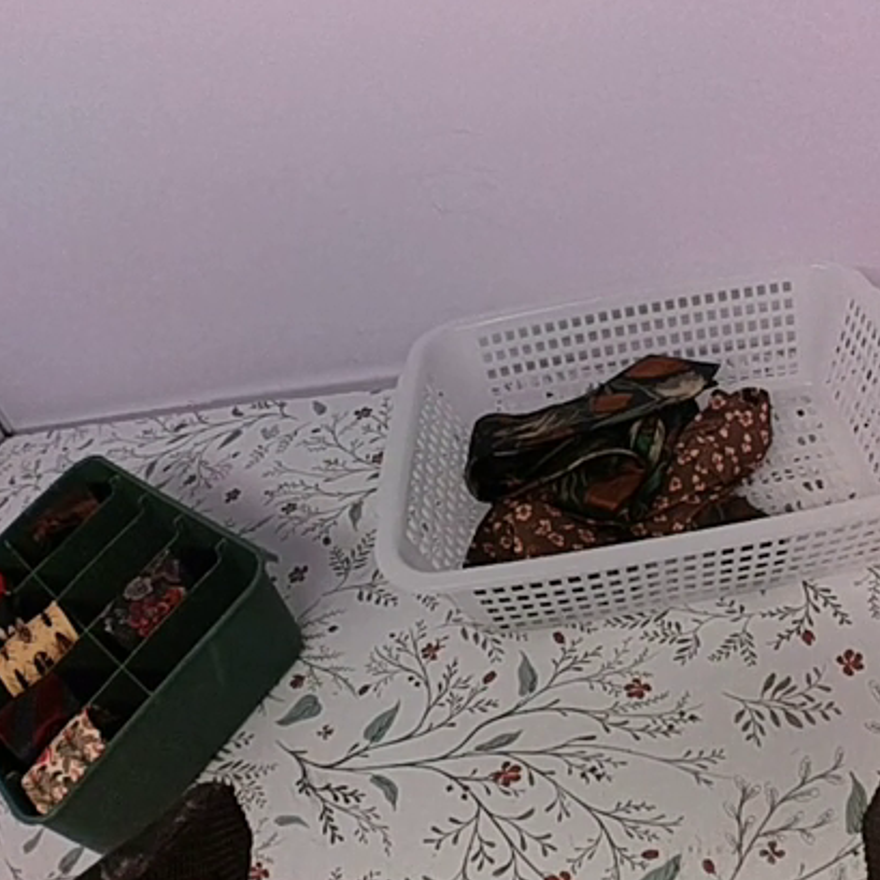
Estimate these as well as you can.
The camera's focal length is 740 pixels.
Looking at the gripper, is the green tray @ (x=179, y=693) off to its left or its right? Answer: Left, I think.
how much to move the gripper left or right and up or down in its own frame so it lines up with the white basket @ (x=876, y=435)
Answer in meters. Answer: You'd move 0.228 m to the right and 0.107 m down.
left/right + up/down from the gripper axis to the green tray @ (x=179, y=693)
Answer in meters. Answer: The alignment correction needed for the green tray @ (x=179, y=693) in the gripper frame is 0.219 m to the left and 0.210 m down.
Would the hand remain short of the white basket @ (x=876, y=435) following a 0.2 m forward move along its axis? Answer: yes
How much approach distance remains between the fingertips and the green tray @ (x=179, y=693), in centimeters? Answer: The green tray @ (x=179, y=693) is 22.4 cm ahead.
